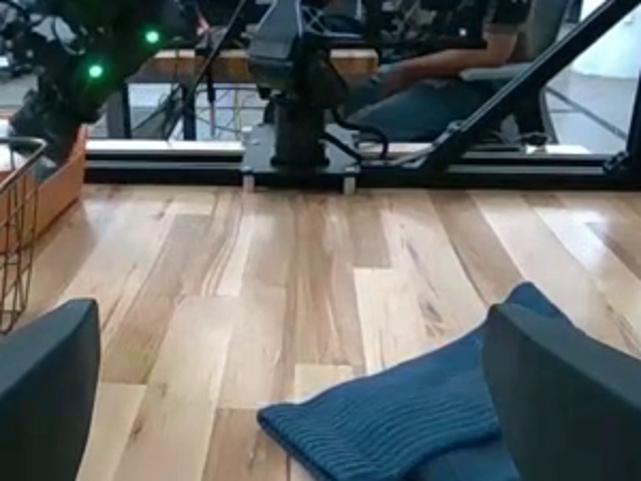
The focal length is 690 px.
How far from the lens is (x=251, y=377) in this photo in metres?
0.43

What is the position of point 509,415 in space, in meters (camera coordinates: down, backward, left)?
(0.025, -0.103, -0.026)

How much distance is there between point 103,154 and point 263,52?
24.5 cm

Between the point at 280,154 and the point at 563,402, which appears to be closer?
the point at 563,402

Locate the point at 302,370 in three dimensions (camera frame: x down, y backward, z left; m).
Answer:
(0.082, -0.439, 0.013)

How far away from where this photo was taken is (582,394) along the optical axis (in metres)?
0.09

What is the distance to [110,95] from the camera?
0.58 metres

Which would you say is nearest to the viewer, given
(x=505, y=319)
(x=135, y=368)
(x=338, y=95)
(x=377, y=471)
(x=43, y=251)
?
(x=505, y=319)

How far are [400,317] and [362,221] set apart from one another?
18.9 cm

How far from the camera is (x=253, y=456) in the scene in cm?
36.3

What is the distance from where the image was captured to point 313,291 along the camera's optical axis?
21.28 inches

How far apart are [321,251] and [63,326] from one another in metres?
0.52

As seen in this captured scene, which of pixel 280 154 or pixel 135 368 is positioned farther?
pixel 280 154

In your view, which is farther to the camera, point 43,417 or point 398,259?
point 398,259

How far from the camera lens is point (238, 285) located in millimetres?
543

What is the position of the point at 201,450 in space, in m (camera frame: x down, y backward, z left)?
(0.111, -0.365, 0.064)

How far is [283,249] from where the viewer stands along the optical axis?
2.012 feet

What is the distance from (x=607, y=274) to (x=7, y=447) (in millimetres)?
573

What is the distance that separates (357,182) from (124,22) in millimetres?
321

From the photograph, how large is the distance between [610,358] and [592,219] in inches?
25.49

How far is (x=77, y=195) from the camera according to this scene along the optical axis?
2.357ft

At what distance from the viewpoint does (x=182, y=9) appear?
1.906 ft

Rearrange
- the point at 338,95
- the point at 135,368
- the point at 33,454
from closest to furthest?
the point at 33,454
the point at 135,368
the point at 338,95
